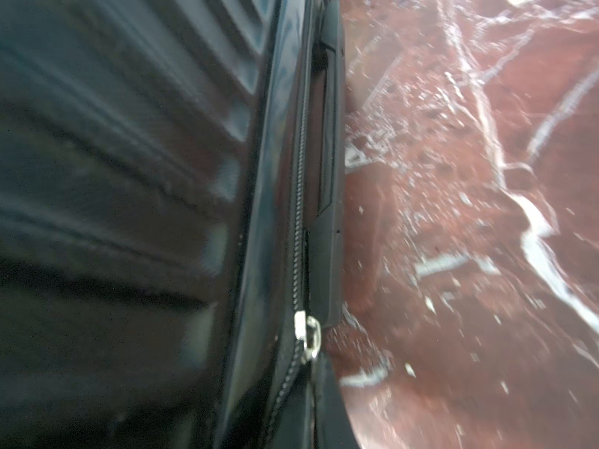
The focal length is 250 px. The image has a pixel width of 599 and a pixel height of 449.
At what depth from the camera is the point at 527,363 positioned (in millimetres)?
135

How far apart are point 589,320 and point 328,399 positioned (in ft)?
0.53

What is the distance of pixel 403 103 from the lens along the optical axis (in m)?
0.23

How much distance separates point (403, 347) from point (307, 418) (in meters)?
0.12

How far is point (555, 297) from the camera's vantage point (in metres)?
0.14

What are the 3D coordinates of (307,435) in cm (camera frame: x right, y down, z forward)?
(0.2, 4.9, 6.3)

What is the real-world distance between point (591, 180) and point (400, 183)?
116 millimetres

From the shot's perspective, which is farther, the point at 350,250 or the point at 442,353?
the point at 350,250

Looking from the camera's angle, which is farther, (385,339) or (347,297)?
(347,297)

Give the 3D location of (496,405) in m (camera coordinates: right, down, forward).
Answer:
(0.109, 0.093, 0.135)

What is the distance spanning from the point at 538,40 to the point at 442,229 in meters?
0.17

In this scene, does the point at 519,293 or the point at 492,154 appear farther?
the point at 492,154

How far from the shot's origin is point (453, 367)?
148mm

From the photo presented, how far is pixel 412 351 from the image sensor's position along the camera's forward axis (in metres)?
0.16

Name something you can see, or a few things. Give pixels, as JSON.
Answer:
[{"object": "black side handle", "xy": [326, 155]}]

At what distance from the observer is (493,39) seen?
0.21 meters

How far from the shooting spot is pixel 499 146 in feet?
0.59

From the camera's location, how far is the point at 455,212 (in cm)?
17.8
